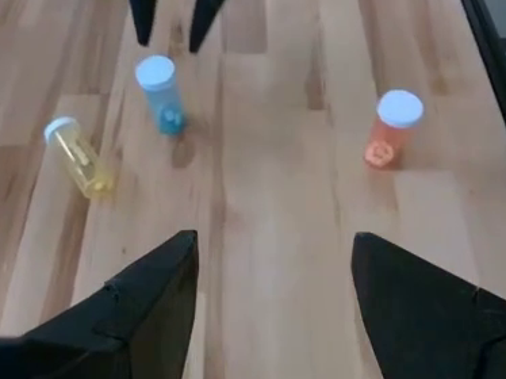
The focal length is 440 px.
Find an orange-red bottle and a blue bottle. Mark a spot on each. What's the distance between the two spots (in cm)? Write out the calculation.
Orange-red bottle: at (391, 129), depth ~ 27.5 cm
Blue bottle: at (158, 95), depth ~ 30.1 cm
Offset across the image ~ 15.3 cm
Depth offset = 30.1 - 27.5 = 2.6 cm
Distance = sqrt(offset across the image**2 + depth offset**2) = sqrt(15.3**2 + 2.6**2) = 15.5 cm
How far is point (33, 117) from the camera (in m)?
0.352
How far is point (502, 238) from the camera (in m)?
0.289
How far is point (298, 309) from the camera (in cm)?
27.1
